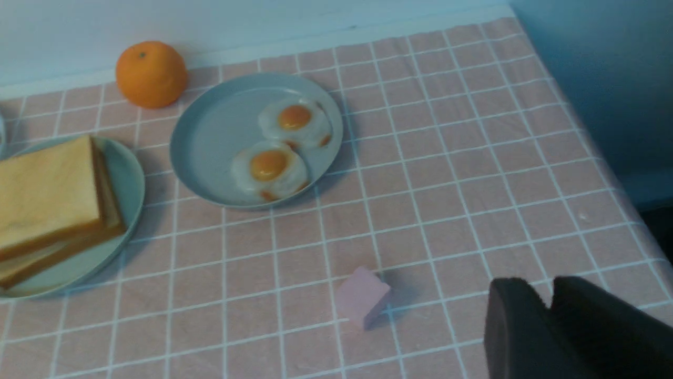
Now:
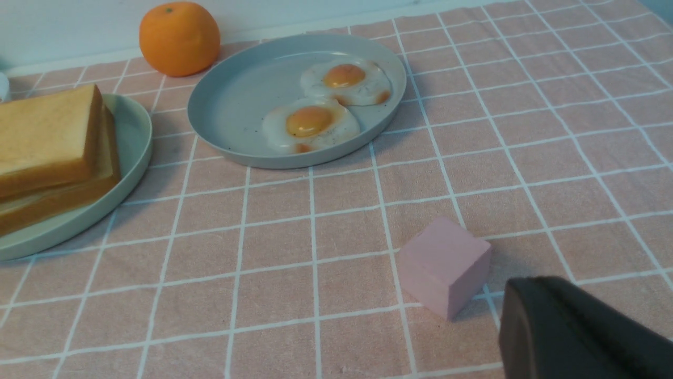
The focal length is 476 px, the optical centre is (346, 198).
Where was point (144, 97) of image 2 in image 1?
[125, 131]
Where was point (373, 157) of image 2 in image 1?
[317, 197]
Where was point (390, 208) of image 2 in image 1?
[330, 244]
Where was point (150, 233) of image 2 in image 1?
[155, 267]
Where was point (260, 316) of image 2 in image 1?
[243, 332]
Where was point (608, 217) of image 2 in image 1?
[470, 250]
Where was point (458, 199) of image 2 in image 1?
[376, 235]
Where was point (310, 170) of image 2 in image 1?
[271, 210]
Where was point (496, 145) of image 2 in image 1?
[405, 188]
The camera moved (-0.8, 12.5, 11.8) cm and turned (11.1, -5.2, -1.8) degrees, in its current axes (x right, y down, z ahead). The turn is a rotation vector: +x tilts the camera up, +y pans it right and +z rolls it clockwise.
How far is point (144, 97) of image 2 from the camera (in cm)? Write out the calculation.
Same point in image 1: (125, 131)
Lens distortion: small
Corrected for the turn = (125, 131) rotated by (-11.1, 5.2, 1.8) degrees = (178, 219)
Parallax in y = 219 − 97 = 122 px
Pixels from centre = 219 − 198 = 21 px
Depth = (focal length × move down − pixels from centre × move ahead) ÷ parallax = (476 × 12.5 − 21 × 11.8) ÷ 122 = (5950 − 247.8) ÷ 122 = 5702.2 ÷ 122 = 46.7 cm
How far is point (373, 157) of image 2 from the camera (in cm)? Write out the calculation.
Same point in image 1: (317, 197)
Lens distortion: small
Corrected for the turn = (317, 197) rotated by (-11.1, 5.2, 1.8) degrees = (359, 290)
Parallax in y = 290 − 157 = 133 px
Pixels from centre = 290 − 198 = 92 px
Depth = (focal length × move down − pixels from centre × move ahead) ÷ parallax = (476 × 12.5 − 92 × 11.8) ÷ 133 = (5950 − 1085.6) ÷ 133 = 4864.4 ÷ 133 = 36.6 cm
